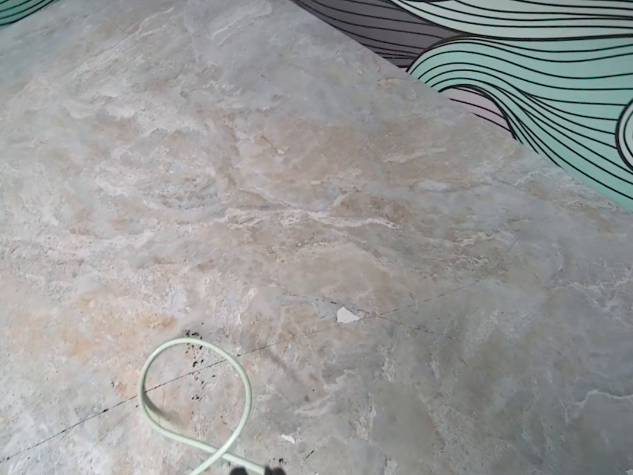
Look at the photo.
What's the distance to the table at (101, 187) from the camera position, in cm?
The picture puts the table at (101, 187) at a depth of 39.3 cm.
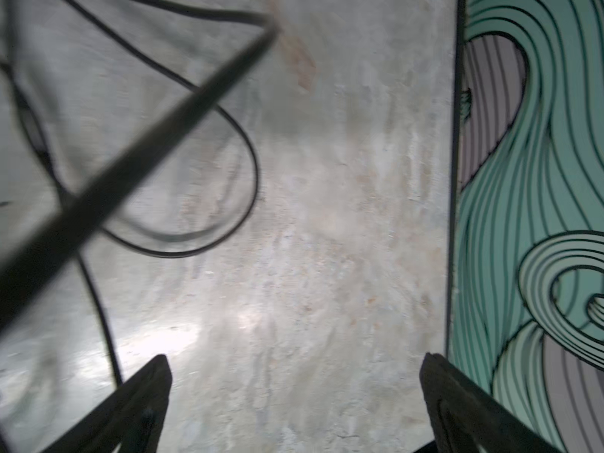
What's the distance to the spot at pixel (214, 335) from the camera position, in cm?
The picture puts the spot at pixel (214, 335) at a depth of 19.3 cm.
